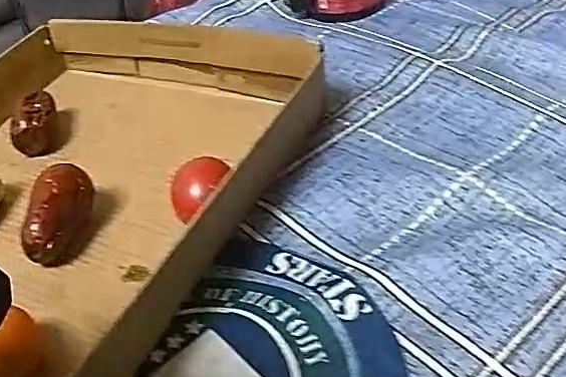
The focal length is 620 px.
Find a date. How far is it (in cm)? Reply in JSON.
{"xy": [64, 195], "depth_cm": 25.5}
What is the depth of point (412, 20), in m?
0.379
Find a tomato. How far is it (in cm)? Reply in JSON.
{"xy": [198, 176], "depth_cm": 25.4}
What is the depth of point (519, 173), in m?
0.268
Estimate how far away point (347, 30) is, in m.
0.392
